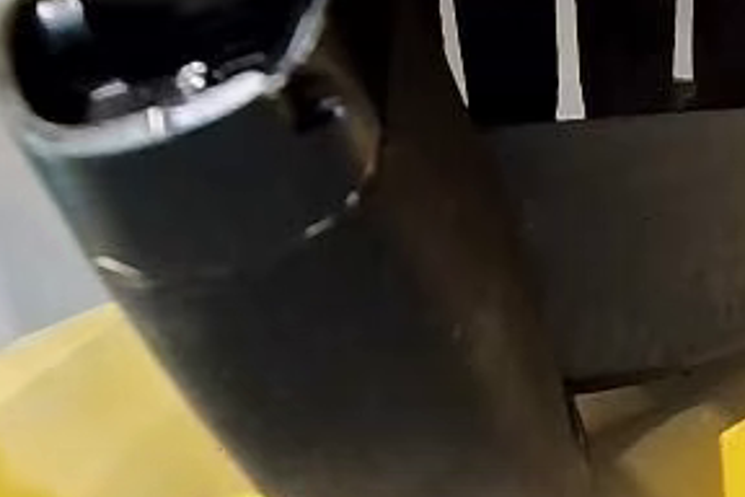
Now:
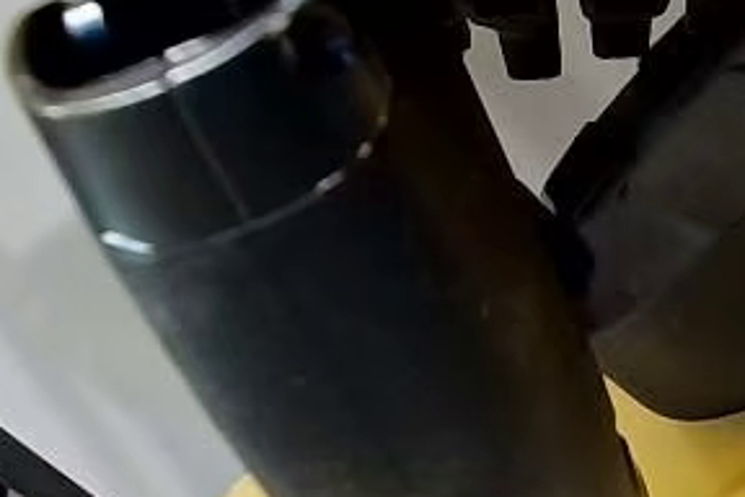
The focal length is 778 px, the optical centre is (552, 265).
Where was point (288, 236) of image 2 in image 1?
on the gripper
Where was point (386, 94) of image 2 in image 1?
on the gripper
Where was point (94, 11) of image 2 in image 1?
on the gripper
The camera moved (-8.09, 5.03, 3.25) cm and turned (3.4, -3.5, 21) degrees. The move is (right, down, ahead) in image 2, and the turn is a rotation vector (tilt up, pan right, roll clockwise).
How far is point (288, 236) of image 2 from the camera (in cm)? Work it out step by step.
In image 1: it moves with the camera, so can't triangulate
Estimated depth ~ 5.2 cm
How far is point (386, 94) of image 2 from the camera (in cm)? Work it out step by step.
In image 1: it moves with the camera, so can't triangulate
Estimated depth ~ 5.2 cm
